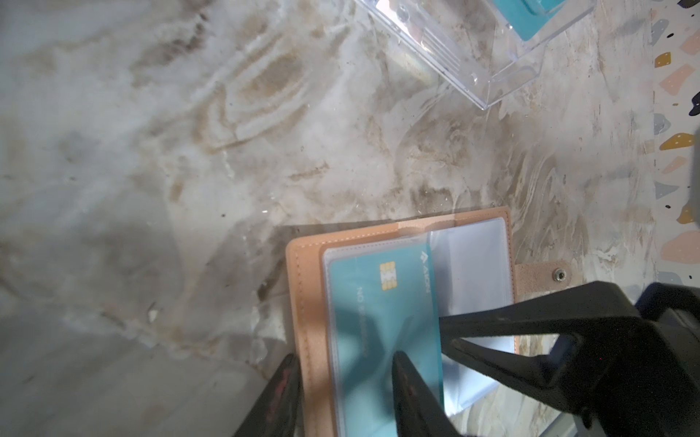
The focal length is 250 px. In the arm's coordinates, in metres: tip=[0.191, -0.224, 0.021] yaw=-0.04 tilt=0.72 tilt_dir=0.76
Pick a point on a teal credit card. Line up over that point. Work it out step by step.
Teal credit card: pixel (364, 302)
Where the gripper would land: (339, 368)
Error right in the image: about 0.011 m
Error up in the image: about 0.022 m
Image right, in the arm's axes = (cos(yaw), sin(yaw)) = (cos(-0.04), sin(-0.04)) = (0.999, -0.040)
Image up, in the arm's axes = (-sin(yaw), cos(yaw)) = (0.040, 0.999)
Move = error right * image right + error up * image up = 0.011 * (0.999, -0.040) + 0.022 * (0.040, 0.999) = (0.012, 0.022) m
New position = tip + move = (0.191, -0.224) + (0.012, 0.022) = (0.203, -0.202) m
Length of the move = sqrt(0.012^2 + 0.022^2) = 0.025 m
Lined up before the move (within 0.02 m)? 0.025 >= 0.02, so no
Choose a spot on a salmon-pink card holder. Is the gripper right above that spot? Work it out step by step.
Salmon-pink card holder: pixel (306, 302)
Where the gripper would land: (339, 368)
Error right in the image: about -0.012 m
Error up in the image: about 0.025 m
Image right, in the arm's axes = (cos(yaw), sin(yaw)) = (cos(-0.04), sin(-0.04)) = (0.999, -0.040)
Image up, in the arm's axes = (-sin(yaw), cos(yaw)) = (0.040, 0.999)
Move = error right * image right + error up * image up = -0.012 * (0.999, -0.040) + 0.025 * (0.040, 0.999) = (-0.011, 0.025) m
New position = tip + move = (0.191, -0.224) + (-0.011, 0.025) = (0.180, -0.199) m
Length of the move = sqrt((-0.011)^2 + 0.025^2) = 0.027 m
Lined up (within 0.02 m)? 0.027 >= 0.02, so no
